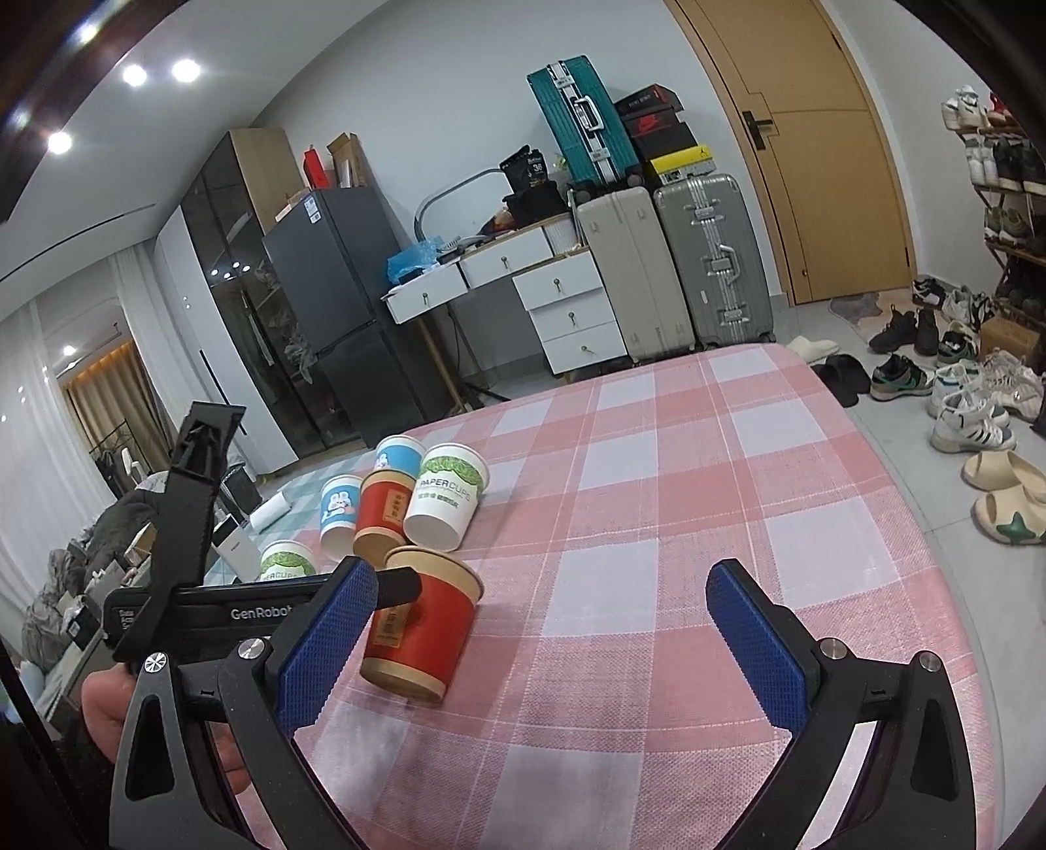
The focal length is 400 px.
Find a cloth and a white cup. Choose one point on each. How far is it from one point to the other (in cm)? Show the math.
Cloth: pixel (597, 715), depth ≈ 17.9 cm
White cup: pixel (444, 500), depth ≈ 34.1 cm
Gap across the image ≈ 15.0 cm
Depth gap = 34.1 − 17.9 = 16.2 cm
Distance = √(gap across the image² + depth gap²) = √(15.0² + 16.2²) = 22.1 cm
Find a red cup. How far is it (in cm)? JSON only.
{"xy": [386, 491], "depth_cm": 37.6}
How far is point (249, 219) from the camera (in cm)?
170.3
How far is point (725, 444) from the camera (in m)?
0.331
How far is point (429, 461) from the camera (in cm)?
37.8
